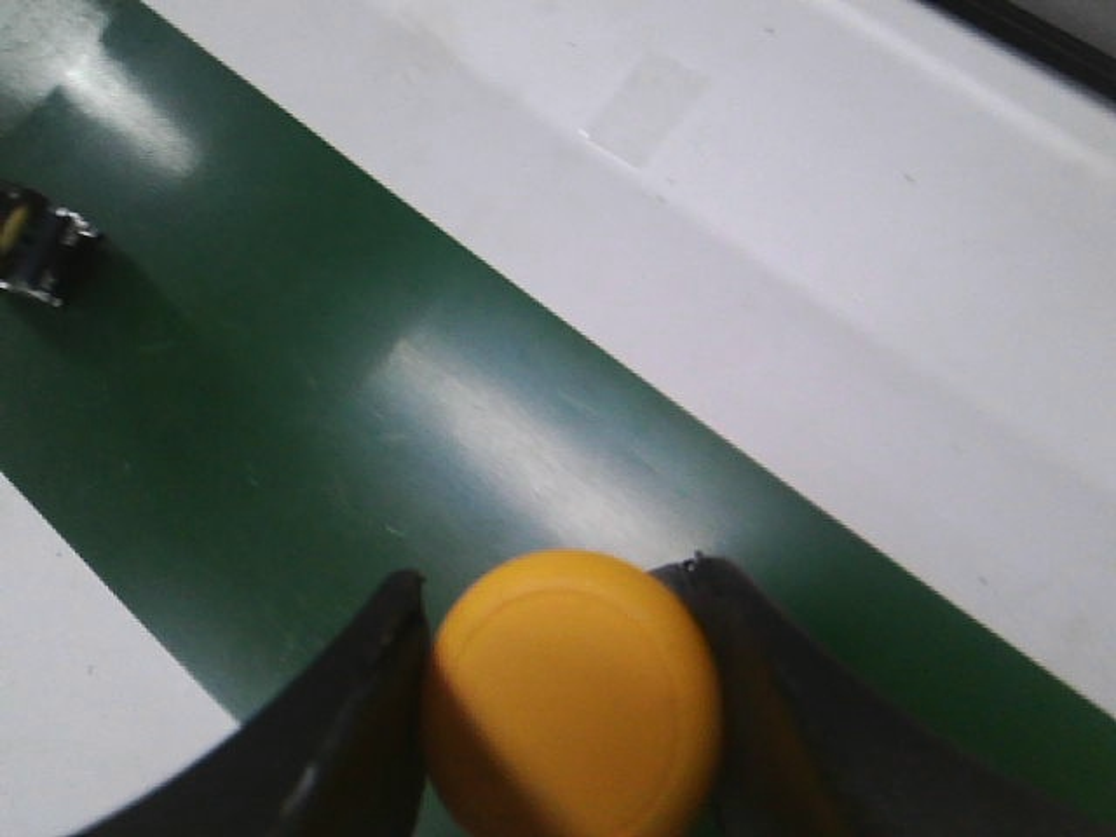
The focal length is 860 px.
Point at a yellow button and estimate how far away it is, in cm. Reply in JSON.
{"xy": [571, 701], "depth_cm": 9.2}
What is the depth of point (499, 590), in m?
0.098
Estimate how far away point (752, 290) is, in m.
0.321
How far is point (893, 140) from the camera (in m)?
0.327
